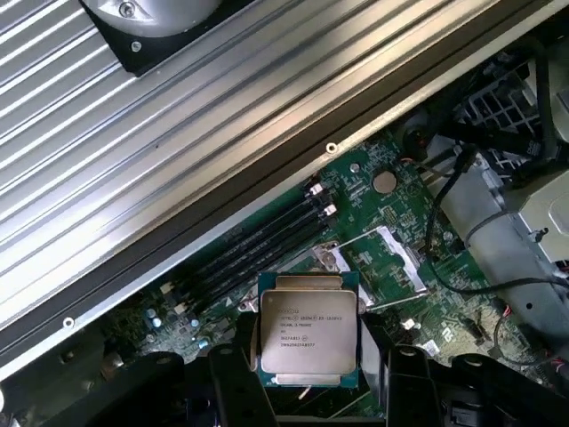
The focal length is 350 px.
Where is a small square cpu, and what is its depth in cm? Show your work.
Location: (308, 310)
Opposite edges: (308, 274), (308, 384)
Span in the image = 384 - 274 = 110 px
Real span ~ 4.3 cm
Distance from the camera = focal length * real span / span in the image = 350 * 4.3 / 110 = 13.7 cm
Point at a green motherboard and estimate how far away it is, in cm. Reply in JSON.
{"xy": [187, 311], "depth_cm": 29.6}
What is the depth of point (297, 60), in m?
0.329
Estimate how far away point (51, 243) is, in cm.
32.3
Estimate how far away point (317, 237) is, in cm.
30.4
